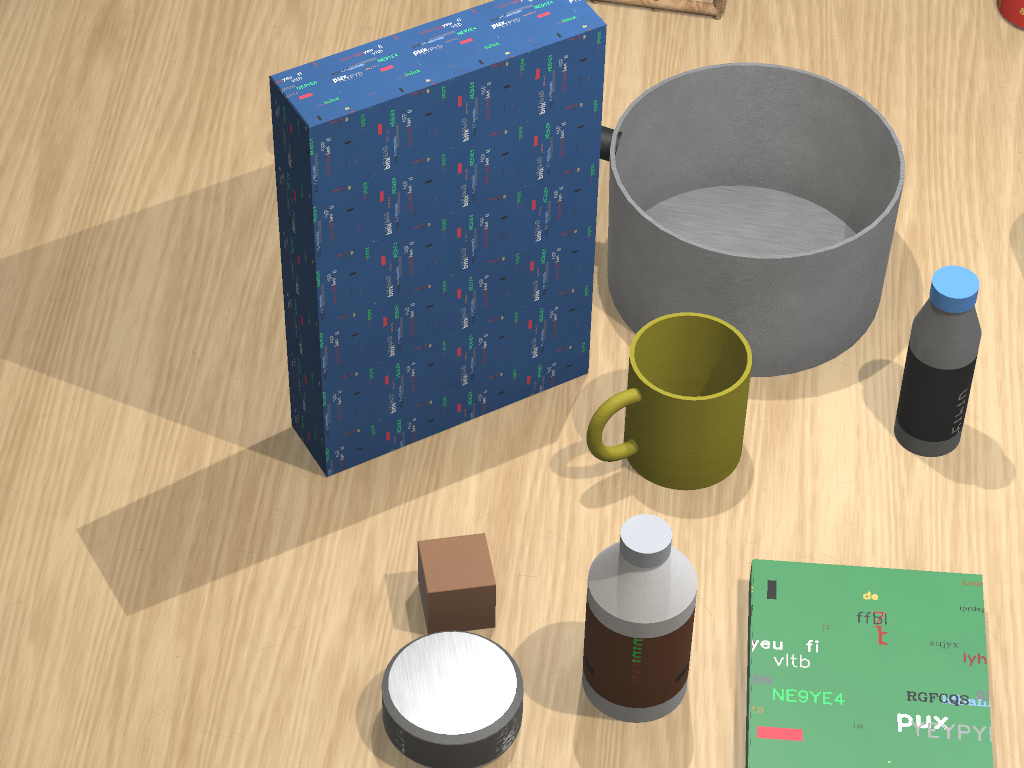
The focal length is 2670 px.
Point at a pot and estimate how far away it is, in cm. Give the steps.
Position in the image: (754, 196)
Opposite edges: (752, 63), (752, 376)
Apparent span = 376 - 63 = 313 px
Actual span ≈ 22.8 cm
Distance from the camera = focal length × actual span / apparent span = 2670 × 22.8 / 313 = 194.5 cm
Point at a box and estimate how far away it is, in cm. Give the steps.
Position in the image: (438, 222)
Opposite edges: (280, 246), (595, 226)
Apparent span = √((595 - 280)² + (246 - 226)²) = 316 px
Actual span ≈ 20.9 cm
Distance from the camera = focal length × actual span / apparent span = 2670 × 20.9 / 316 = 176.6 cm
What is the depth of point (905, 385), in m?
1.752
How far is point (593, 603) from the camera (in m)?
1.570
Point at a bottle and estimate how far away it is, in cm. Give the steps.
Position in the image: (939, 365)
Opposite edges: (907, 354), (974, 367)
Apparent span = √((974 - 907)² + (367 - 354)²) = 68 px
Actual span ≈ 4.4 cm
Distance from the camera = focal length × actual span / apparent span = 2670 × 4.4 / 68 = 172.8 cm
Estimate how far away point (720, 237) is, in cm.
191.7
